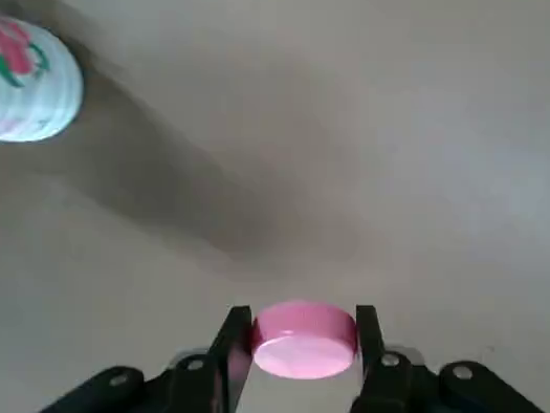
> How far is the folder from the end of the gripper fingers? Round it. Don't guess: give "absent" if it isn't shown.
absent
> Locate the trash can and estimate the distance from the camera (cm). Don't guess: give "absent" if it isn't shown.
absent
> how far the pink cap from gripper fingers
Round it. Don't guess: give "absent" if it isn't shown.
2 centimeters
